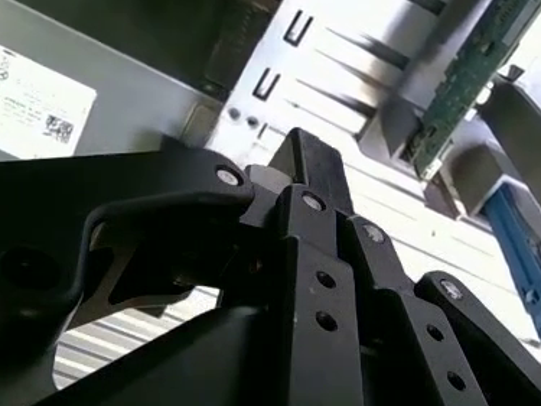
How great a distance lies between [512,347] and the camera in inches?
4.13

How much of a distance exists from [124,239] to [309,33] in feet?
0.37

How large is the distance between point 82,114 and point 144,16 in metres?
0.05

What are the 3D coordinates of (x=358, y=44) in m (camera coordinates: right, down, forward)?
(0.056, -0.100, 0.355)

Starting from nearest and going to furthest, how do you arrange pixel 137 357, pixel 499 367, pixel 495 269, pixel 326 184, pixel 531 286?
1. pixel 137 357
2. pixel 499 367
3. pixel 326 184
4. pixel 531 286
5. pixel 495 269

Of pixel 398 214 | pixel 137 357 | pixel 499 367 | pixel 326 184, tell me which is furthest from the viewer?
pixel 398 214

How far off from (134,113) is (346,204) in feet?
0.38

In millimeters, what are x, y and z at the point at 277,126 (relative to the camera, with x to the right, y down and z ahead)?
(5, -52, 388)

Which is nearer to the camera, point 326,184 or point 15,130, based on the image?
point 326,184

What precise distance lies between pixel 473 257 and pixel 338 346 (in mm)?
399

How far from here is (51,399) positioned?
62 mm

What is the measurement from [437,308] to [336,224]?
0.03 m

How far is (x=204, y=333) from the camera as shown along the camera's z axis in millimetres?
80

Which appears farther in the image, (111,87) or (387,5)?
(387,5)

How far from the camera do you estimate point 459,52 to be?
13.07 inches

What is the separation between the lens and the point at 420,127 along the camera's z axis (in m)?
0.34

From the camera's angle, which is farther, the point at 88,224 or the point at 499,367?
the point at 499,367

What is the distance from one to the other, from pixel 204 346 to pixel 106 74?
0.508 ft

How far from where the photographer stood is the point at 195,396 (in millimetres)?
70

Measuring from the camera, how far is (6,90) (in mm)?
213

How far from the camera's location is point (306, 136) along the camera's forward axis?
6.09 inches

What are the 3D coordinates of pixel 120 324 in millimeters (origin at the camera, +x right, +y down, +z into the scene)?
(-126, 102, 489)

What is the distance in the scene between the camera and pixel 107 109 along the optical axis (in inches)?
8.48
